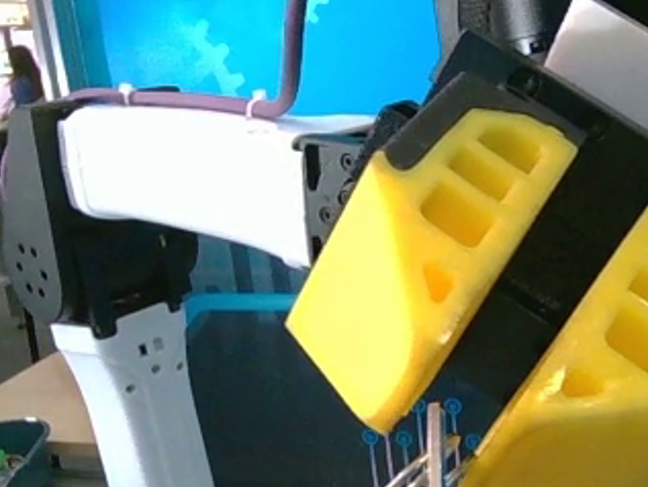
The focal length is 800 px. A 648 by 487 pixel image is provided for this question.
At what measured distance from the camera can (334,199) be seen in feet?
0.990

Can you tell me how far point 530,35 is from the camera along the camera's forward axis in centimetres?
22.1

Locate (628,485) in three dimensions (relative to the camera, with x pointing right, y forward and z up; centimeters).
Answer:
(4.3, 10.7, -3.4)

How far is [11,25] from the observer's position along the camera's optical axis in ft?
16.134

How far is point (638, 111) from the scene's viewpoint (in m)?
0.159

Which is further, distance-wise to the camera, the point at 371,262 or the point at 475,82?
the point at 475,82

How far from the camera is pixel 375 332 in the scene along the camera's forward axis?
10.8 cm

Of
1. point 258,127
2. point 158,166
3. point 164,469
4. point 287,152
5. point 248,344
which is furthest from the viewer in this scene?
point 248,344

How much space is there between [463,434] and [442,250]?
0.726 metres

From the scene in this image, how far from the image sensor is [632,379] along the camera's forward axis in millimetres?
105

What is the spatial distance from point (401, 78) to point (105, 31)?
31.1 centimetres

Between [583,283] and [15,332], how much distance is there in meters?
4.118

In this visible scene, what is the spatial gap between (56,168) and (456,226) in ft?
1.140

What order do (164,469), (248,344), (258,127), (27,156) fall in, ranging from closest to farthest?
(258,127)
(27,156)
(164,469)
(248,344)

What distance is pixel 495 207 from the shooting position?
0.122 m

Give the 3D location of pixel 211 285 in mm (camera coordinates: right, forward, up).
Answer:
(-116, 866, -44)

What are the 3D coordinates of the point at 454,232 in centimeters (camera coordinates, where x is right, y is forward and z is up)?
(2.0, 11.8, 0.2)

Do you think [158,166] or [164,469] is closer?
[158,166]

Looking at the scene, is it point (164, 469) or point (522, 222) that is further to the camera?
point (164, 469)

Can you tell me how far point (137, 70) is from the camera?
2.713 feet

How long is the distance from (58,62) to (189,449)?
18.61 inches

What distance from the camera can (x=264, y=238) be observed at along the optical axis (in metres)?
0.338

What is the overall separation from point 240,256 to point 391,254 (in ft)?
2.430
